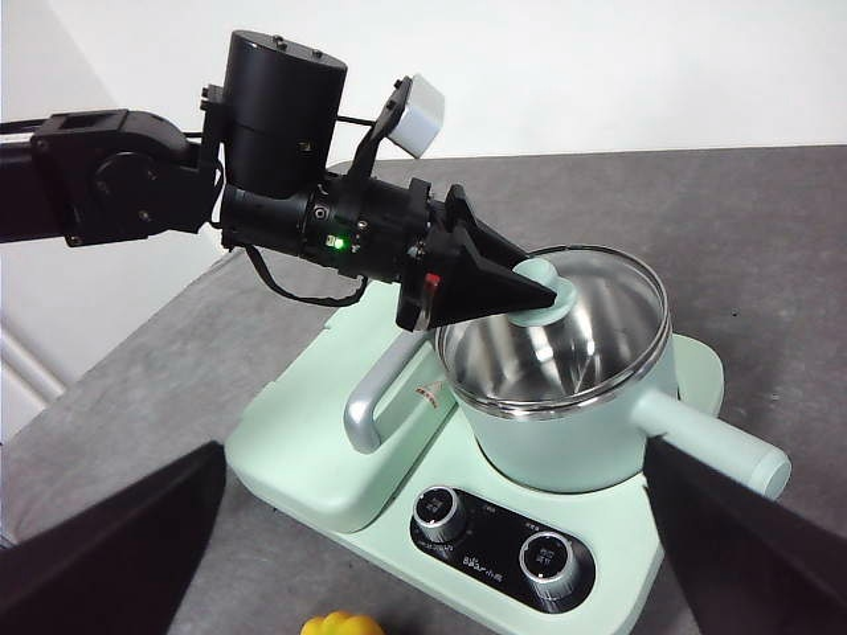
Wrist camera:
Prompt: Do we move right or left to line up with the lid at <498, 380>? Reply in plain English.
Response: For alignment with the lid at <498, 380>, the direction of travel is right.

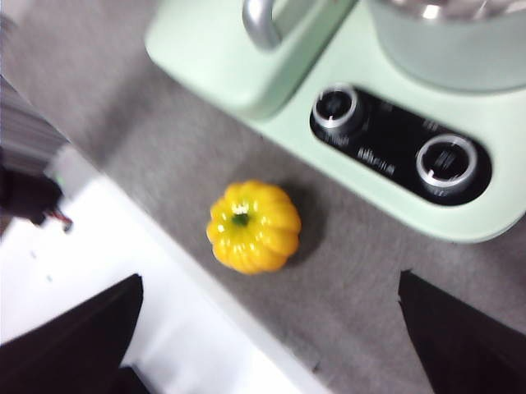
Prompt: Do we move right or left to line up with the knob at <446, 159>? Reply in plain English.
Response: For alignment with the knob at <446, 159>, the direction of travel is right.

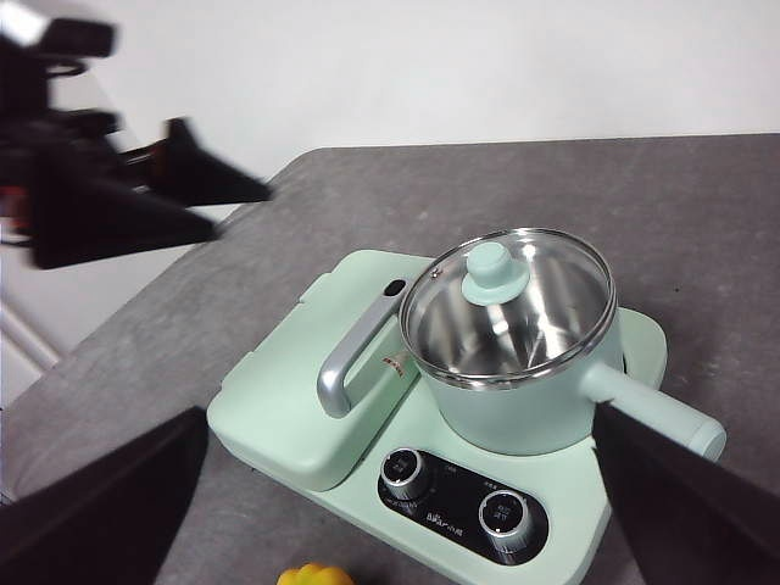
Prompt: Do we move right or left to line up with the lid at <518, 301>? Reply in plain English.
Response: For alignment with the lid at <518, 301>, the direction of travel is right.

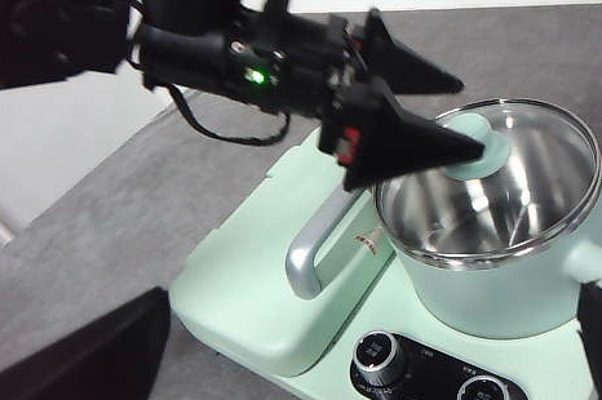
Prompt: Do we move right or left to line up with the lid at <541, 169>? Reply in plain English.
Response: For alignment with the lid at <541, 169>, the direction of travel is right.

